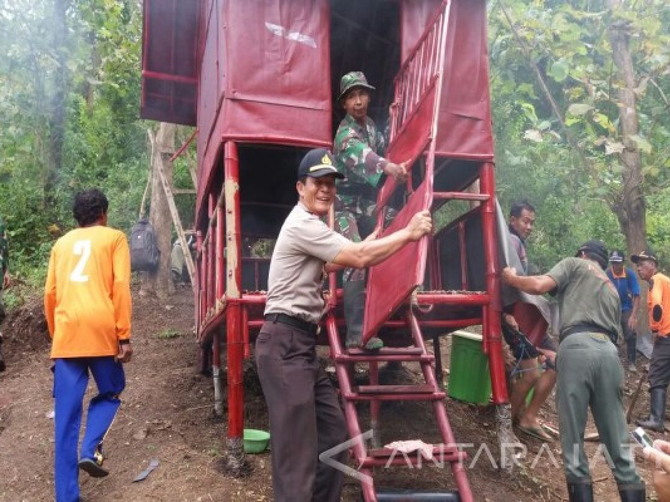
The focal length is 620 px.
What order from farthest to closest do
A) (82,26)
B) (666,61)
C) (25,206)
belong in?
(25,206)
(82,26)
(666,61)

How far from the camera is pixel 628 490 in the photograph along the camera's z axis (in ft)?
13.7

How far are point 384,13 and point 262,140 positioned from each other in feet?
8.48

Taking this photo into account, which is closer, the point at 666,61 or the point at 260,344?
the point at 260,344

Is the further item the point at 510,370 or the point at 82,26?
the point at 82,26

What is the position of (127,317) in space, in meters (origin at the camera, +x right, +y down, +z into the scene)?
(-1.49, 0.48, 4.45)

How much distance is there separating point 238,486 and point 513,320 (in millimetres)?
2949

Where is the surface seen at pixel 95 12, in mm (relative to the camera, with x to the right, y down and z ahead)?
(-3921, -3908, 10195)

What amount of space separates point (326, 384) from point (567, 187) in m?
8.07

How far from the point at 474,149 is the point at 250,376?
390 cm

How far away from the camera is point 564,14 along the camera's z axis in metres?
7.74

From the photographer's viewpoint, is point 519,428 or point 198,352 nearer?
point 519,428

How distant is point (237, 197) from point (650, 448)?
359 cm

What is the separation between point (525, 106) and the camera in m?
7.74

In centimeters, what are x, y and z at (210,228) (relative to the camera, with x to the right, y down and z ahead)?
(-123, -23, 608)

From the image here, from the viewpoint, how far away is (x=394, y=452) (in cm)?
361

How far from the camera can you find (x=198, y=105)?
7.98 metres

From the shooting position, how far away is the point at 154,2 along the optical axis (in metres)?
7.62

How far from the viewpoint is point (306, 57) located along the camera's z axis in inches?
193

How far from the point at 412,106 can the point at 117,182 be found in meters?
12.5

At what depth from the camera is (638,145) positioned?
7015 mm

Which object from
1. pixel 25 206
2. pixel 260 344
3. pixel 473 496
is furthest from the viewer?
pixel 25 206

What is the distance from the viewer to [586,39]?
9893 millimetres
